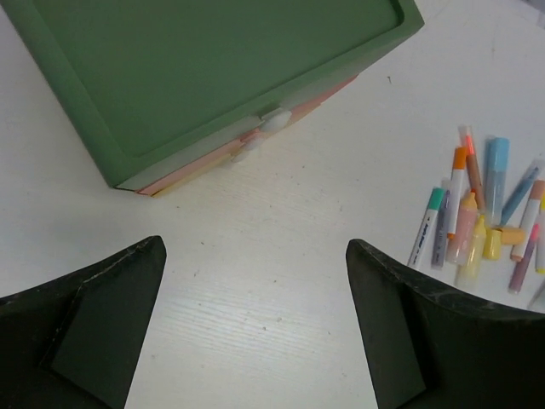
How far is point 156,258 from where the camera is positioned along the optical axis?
0.468ft

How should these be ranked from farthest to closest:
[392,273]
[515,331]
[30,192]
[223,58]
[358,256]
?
[30,192] > [223,58] > [358,256] > [392,273] > [515,331]

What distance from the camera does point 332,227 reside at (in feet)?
1.327

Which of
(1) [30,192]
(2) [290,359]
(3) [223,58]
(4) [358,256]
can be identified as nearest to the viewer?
(4) [358,256]

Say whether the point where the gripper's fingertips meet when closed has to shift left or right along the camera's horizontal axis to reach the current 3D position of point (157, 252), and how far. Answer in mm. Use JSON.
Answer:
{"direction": "left", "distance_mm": 42}

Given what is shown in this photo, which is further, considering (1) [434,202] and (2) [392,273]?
(1) [434,202]

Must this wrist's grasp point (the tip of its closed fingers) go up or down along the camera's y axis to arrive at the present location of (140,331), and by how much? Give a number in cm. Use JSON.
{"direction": "down", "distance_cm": 3.0}

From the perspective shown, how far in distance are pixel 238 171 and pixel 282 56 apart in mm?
219

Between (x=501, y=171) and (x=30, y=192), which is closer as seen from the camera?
(x=30, y=192)

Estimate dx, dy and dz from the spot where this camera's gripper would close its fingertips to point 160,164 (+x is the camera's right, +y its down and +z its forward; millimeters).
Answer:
(-45, -38, 10)

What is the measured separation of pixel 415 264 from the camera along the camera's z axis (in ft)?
1.397

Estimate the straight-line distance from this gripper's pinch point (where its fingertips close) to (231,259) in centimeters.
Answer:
23.3

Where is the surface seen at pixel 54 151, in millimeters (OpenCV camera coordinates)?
(-213, -57, 334)

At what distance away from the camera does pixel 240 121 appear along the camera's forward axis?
165 mm

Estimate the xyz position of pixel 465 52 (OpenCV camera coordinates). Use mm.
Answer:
(271, -211, 450)

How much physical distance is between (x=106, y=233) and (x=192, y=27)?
0.257 m

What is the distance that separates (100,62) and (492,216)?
19.30 inches

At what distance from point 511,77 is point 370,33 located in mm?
424

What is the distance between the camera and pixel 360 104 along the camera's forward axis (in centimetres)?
41.3

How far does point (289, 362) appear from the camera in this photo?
39.1 centimetres

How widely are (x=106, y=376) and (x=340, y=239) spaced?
33.7cm

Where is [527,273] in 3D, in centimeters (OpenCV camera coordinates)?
(37.6, 9.5, 47.5)

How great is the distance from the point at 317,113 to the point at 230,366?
1.016 ft

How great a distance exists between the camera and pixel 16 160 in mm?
326

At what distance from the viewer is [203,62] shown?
156mm

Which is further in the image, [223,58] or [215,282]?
[215,282]

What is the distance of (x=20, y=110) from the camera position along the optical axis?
328mm
